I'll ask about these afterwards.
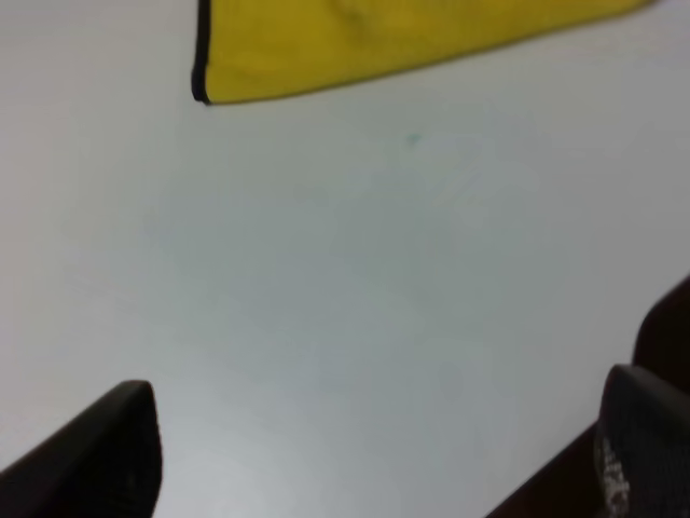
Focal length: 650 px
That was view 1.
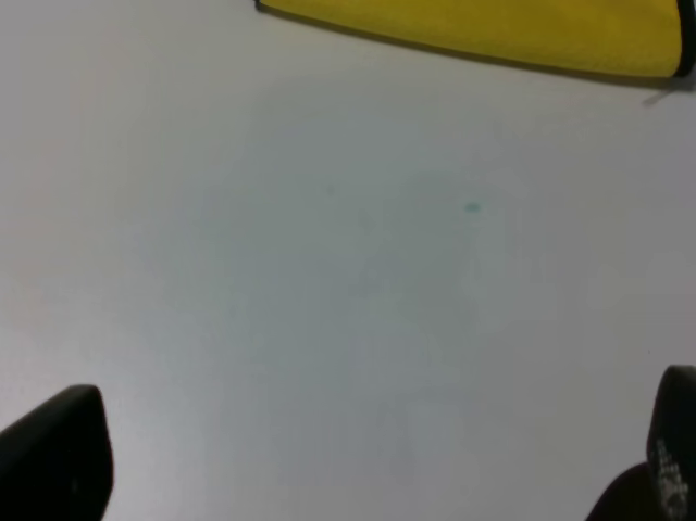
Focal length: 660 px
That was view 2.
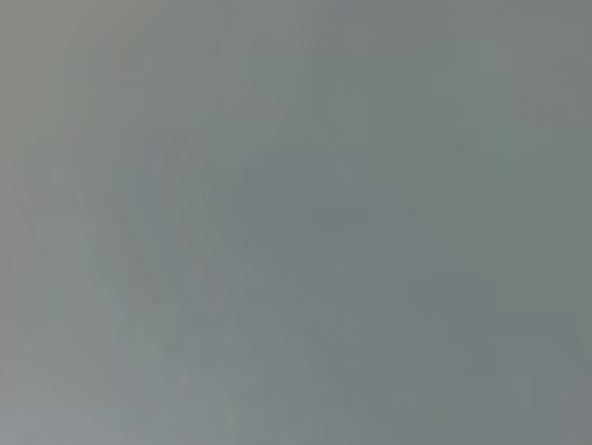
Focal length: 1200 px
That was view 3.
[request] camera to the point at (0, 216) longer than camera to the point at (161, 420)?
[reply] Yes
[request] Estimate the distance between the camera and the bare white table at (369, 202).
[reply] Around 41.7 cm.
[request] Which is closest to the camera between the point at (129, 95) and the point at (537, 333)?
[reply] It looks like the point at (537, 333) is nearer.
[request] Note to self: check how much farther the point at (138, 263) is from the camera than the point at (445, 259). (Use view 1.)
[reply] 6.3 cm behind.
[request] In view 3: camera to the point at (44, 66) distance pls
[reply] I'd say 48.6 cm.
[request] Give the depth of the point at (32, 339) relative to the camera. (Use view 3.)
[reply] Depth: 40.8 cm.
